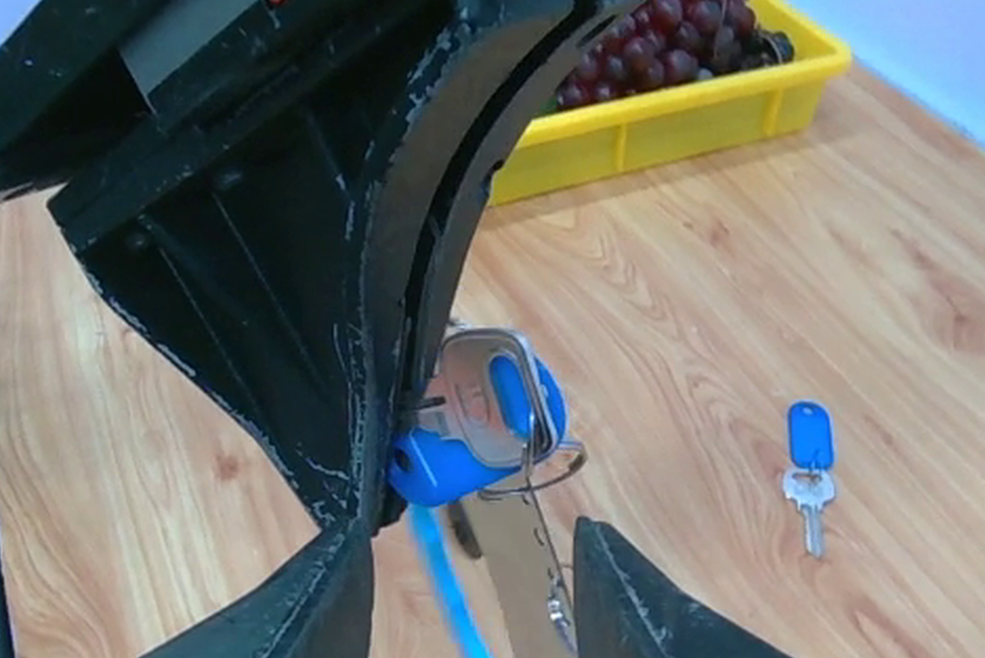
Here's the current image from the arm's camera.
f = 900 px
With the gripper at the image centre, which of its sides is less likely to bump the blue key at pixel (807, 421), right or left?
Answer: Left
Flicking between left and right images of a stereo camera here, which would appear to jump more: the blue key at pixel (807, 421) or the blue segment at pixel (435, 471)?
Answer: The blue segment
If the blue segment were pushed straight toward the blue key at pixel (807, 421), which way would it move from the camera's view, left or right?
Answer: Right
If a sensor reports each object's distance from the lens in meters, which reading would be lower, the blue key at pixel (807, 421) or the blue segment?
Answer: The blue segment
